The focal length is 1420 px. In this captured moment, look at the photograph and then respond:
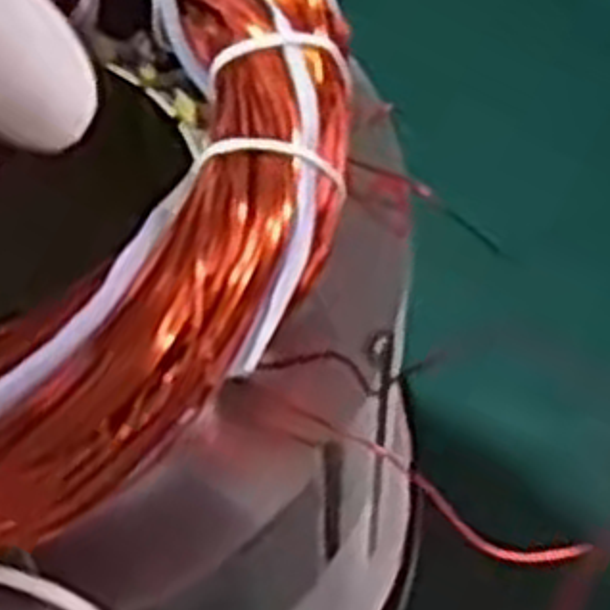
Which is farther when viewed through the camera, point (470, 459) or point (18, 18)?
point (470, 459)

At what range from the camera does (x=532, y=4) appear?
0.49 metres

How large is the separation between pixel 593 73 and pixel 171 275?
0.30 meters

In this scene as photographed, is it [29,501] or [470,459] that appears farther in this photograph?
[470,459]

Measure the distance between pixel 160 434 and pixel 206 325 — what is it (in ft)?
0.06

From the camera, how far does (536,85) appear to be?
464mm

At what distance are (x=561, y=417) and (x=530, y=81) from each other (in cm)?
12.1

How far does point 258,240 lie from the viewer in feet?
0.70

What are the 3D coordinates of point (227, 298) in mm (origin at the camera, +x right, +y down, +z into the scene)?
(-11, -1, 208)

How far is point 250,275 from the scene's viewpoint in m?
0.21

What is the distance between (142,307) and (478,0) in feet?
1.04

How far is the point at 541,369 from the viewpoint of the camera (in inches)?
16.18

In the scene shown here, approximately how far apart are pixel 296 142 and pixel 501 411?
199 millimetres

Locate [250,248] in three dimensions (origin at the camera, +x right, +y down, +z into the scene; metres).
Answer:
(-0.008, -0.008, 0.212)

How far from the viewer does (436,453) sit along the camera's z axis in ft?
1.32

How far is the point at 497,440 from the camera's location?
404mm

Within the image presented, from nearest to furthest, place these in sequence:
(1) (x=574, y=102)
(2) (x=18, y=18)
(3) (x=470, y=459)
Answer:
(2) (x=18, y=18) → (3) (x=470, y=459) → (1) (x=574, y=102)

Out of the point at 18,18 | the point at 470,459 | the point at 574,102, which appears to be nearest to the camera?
the point at 18,18

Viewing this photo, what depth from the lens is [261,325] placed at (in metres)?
0.21

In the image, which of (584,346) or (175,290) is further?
(584,346)

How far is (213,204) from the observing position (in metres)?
0.21

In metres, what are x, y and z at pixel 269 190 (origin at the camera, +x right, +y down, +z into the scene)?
(-0.005, -0.017, 0.217)

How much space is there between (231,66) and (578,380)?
0.21m
